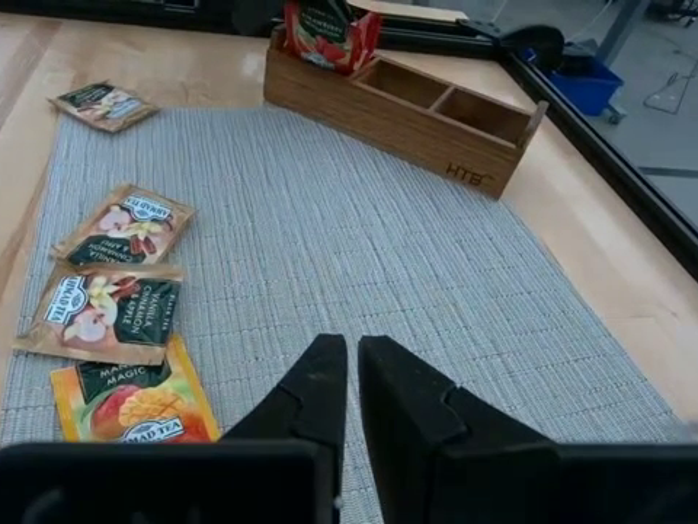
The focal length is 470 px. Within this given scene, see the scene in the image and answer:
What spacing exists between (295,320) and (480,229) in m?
0.176

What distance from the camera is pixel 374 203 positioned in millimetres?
372

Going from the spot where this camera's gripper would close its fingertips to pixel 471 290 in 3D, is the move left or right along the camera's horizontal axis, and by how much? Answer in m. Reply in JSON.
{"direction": "right", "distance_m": 0.081}

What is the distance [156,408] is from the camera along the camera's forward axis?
21.4 cm

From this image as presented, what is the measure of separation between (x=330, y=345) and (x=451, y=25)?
0.669 m

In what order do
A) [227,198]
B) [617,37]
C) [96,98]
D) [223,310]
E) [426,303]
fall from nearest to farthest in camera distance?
[223,310], [426,303], [227,198], [96,98], [617,37]

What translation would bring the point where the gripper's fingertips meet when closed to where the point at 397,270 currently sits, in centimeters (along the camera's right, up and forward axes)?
(3.1, 1.3, 21.6)

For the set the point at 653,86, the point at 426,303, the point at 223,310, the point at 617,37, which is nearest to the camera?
the point at 223,310

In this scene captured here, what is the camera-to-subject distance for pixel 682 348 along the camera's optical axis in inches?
12.84

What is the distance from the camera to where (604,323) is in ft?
1.076

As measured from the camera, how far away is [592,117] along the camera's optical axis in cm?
264.4

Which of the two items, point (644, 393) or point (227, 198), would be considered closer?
point (644, 393)

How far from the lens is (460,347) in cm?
28.8

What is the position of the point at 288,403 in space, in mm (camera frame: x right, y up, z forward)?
(-9, -21, 68)

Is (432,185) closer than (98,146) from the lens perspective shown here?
No

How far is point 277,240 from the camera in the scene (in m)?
0.321

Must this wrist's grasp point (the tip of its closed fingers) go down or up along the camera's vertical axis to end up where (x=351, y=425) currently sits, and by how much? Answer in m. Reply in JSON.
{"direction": "down", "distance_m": 0.064}

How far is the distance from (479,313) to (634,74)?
139.41 inches

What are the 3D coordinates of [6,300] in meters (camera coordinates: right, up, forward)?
(-0.191, -0.022, 0.244)

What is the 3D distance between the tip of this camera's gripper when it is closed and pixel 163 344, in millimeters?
165

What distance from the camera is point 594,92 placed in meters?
2.546

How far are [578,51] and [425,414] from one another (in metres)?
3.076

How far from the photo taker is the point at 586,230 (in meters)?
0.402

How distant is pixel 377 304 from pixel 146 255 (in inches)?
5.78

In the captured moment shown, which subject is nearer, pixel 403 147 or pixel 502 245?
pixel 502 245

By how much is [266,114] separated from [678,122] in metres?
3.074

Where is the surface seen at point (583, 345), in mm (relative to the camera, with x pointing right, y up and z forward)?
(148, -53, 310)
